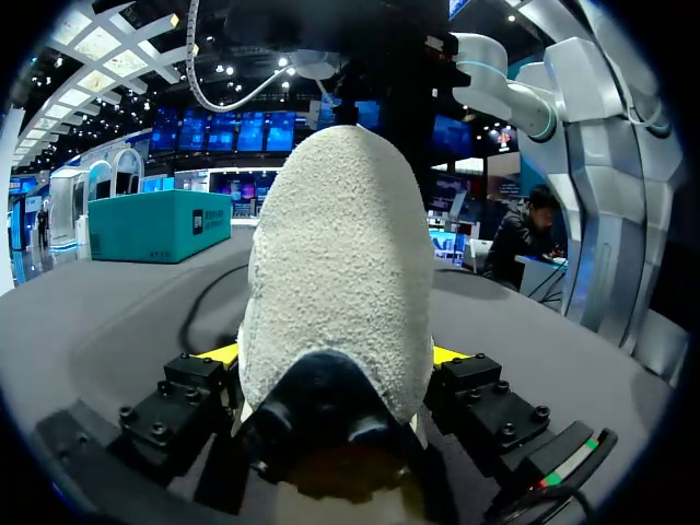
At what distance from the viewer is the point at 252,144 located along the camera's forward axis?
14.578 feet

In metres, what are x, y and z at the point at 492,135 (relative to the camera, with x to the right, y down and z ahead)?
(3.118, -2.634, 3.521)

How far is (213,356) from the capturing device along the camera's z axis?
7.8 centimetres

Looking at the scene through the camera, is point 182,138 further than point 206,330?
Yes

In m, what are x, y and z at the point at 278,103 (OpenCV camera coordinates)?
(-1.486, -3.675, 4.306)

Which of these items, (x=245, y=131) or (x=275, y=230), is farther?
(x=245, y=131)

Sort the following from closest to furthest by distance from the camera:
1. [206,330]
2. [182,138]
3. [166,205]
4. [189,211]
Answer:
[206,330] < [166,205] < [189,211] < [182,138]

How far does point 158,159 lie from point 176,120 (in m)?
1.062

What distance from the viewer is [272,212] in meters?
0.061

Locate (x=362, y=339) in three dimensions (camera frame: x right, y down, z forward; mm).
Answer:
(5, 19, 53)

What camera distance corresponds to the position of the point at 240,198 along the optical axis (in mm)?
4785

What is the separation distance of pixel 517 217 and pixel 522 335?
4.335 ft

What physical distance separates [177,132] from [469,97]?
6.252m

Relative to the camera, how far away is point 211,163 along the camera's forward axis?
4.368 metres

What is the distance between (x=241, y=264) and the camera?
39.9 cm

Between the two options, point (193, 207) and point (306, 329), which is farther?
point (193, 207)

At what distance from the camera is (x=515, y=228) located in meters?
1.100

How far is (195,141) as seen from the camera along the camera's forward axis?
411.0cm

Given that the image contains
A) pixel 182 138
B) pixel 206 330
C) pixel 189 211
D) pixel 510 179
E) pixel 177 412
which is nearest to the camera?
pixel 177 412

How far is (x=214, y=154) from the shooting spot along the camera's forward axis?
432.6 cm

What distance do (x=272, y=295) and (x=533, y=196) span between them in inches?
60.87

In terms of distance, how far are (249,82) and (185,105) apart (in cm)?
181.3

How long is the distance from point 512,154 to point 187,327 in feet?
16.184
